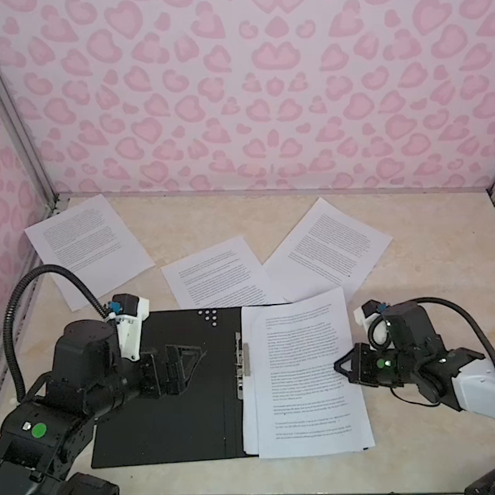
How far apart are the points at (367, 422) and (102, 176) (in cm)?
87.1
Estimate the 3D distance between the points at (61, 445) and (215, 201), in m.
0.802
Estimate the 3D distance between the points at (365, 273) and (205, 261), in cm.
37.2
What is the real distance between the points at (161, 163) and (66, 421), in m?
0.793
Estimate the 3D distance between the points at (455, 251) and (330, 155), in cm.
38.2
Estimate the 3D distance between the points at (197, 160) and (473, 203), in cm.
72.7
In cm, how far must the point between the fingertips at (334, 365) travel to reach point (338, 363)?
1.5
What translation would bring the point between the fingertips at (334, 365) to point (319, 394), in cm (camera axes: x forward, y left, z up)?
-0.4, 2.9, -5.3
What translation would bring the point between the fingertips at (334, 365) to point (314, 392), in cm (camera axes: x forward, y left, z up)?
0.0, 3.9, -5.1
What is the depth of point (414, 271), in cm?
107.8
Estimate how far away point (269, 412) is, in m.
0.868
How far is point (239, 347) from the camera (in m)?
0.942
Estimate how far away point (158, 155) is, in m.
1.173
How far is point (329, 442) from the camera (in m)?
0.832
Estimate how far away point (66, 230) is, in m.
1.164
